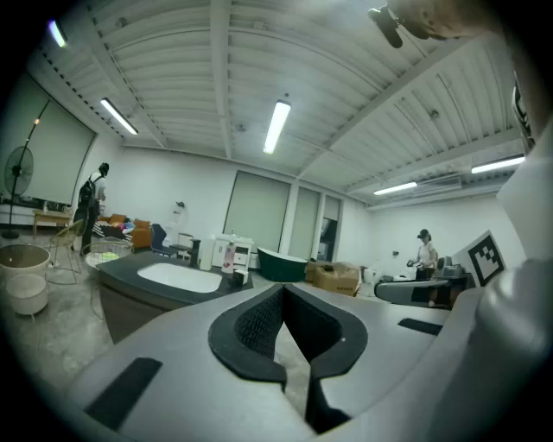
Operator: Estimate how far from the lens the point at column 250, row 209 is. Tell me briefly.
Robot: Somewhere near 3.48 m.
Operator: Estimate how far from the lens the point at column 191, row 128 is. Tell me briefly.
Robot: Somewhere near 2.20 m.
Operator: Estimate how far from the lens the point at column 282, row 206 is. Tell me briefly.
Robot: Somewhere near 3.75 m.
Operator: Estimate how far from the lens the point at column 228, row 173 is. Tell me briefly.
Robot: Somewhere near 3.33 m.
